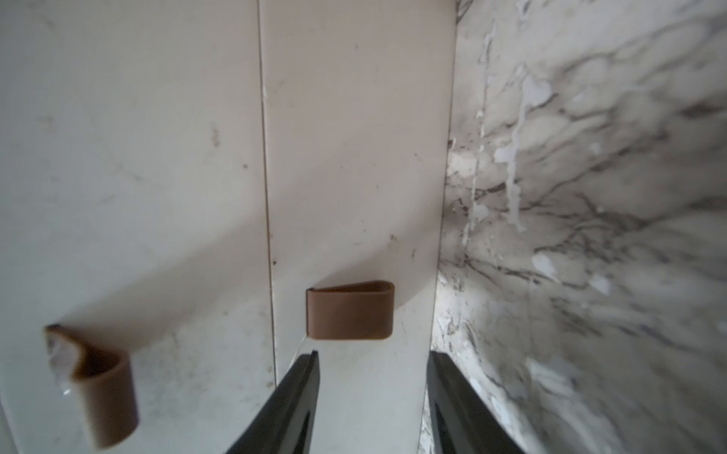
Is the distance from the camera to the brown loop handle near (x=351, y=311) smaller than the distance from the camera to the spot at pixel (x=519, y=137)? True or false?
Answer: false
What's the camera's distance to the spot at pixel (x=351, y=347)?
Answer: 11.6cm
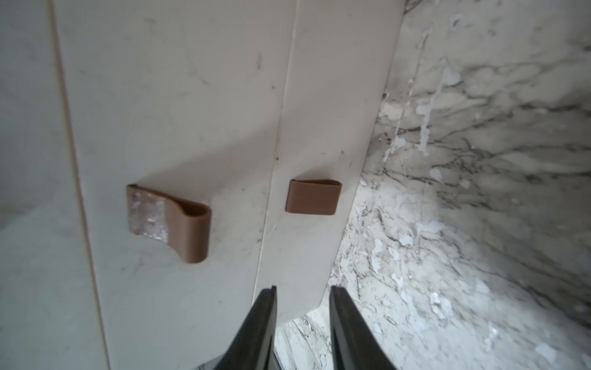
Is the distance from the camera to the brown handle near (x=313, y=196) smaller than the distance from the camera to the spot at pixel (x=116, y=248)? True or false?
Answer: false
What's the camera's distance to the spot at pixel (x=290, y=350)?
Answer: 25.5cm
